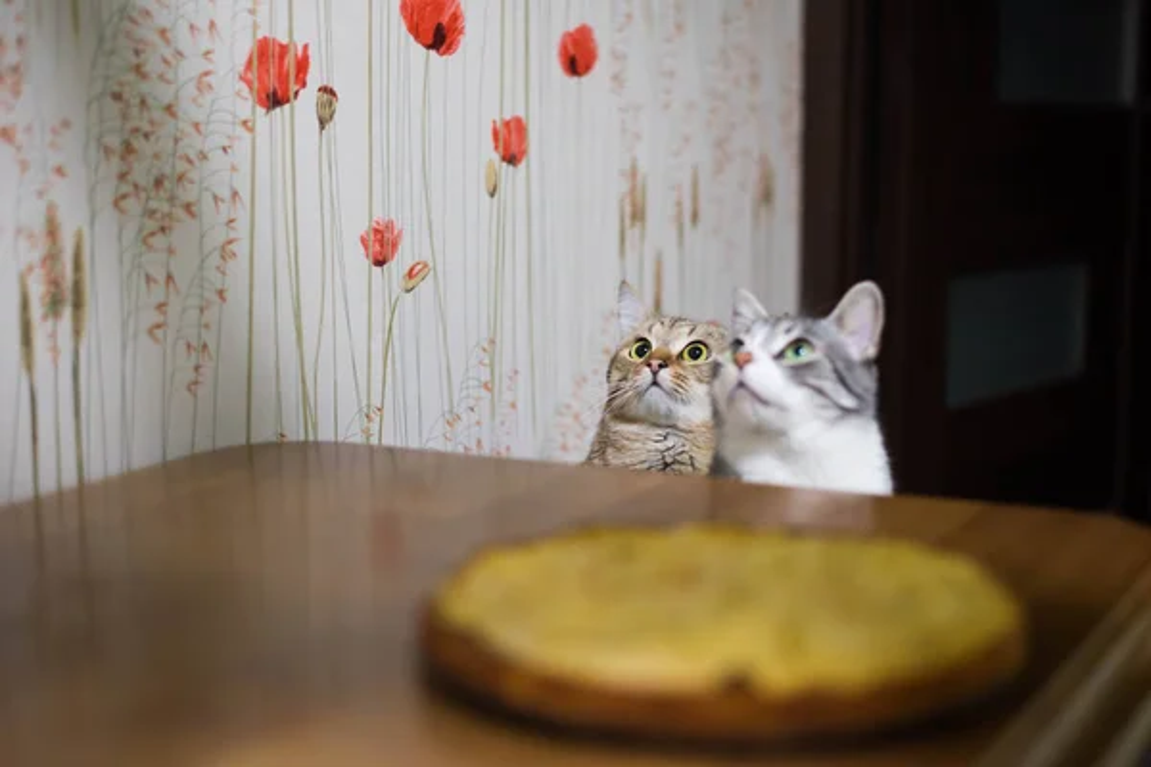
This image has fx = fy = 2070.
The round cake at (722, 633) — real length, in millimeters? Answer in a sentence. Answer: The real-world length of the round cake at (722, 633) comes to approximately 286 mm.
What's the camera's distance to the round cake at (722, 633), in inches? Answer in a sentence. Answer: Looking through the camera, the round cake at (722, 633) is about 38.8 in away.
